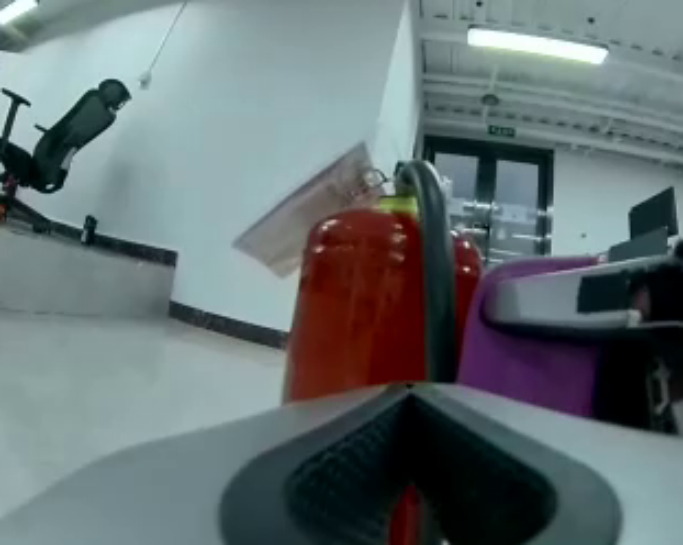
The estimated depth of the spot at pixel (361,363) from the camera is 6.9in.
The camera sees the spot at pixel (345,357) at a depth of 7.1in.
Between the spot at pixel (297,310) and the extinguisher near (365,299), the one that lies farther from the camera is the spot at pixel (297,310).
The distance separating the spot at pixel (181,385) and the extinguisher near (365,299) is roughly 38.0in.
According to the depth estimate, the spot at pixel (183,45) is 85.1in from the camera.
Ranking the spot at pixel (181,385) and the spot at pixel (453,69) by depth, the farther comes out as the spot at pixel (453,69).
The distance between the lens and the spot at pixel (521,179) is 151.9in.
